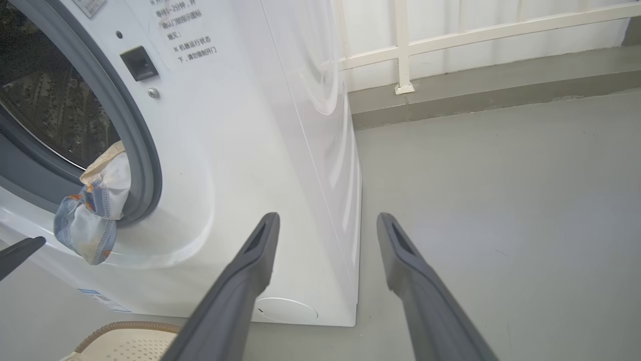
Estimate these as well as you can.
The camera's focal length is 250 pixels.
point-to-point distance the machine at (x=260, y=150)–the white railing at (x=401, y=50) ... 803 mm
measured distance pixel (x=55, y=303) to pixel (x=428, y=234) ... 1000 mm
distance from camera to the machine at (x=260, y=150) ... 193 mm
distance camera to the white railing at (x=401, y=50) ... 809 mm
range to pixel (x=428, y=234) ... 518 mm
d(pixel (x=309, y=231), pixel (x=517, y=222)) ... 469 mm
